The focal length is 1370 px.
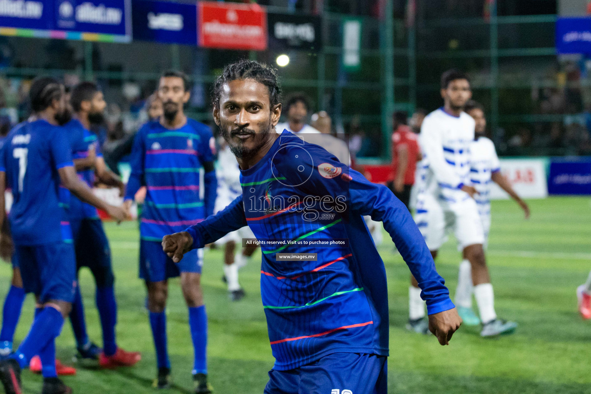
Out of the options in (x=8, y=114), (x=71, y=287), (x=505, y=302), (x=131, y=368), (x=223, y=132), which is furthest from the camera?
(x=8, y=114)

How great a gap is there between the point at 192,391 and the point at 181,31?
29772 millimetres

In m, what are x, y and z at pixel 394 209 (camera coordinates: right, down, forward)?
(0.37, 0.05, 5.09)

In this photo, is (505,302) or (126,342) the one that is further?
(505,302)

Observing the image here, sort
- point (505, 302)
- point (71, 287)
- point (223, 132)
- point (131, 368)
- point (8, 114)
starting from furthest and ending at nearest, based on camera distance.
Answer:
point (8, 114), point (505, 302), point (131, 368), point (71, 287), point (223, 132)

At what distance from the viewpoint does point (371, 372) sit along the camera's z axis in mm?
5336

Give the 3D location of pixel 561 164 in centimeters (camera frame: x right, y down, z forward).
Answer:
(890, -110, 4562)

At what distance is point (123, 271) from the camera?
2162 centimetres

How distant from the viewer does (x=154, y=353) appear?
12.3 metres

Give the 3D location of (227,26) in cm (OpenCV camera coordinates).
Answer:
(-206, -512, 4109)

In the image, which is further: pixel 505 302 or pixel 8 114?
pixel 8 114

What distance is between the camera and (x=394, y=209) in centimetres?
509

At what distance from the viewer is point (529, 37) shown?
203 ft

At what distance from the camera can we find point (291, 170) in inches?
211

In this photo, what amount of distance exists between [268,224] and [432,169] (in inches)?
303

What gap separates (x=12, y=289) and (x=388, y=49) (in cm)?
5095

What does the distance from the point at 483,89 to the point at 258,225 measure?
2267 inches

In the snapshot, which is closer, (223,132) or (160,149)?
(223,132)

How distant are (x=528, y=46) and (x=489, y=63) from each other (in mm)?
1940

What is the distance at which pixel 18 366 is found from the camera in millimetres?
8852

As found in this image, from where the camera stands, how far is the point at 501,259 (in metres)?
22.5

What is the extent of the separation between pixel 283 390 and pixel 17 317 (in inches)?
245

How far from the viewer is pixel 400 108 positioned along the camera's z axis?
2453 inches
